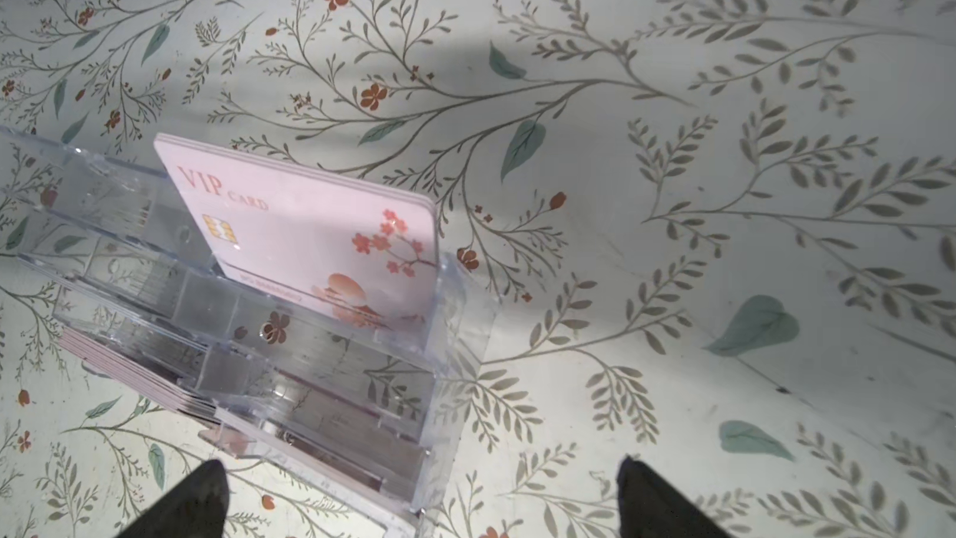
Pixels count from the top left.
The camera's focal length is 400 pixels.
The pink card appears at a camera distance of 109 mm.
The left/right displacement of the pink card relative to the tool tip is 28 mm to the left.
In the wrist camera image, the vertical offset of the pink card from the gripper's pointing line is 43 mm up.
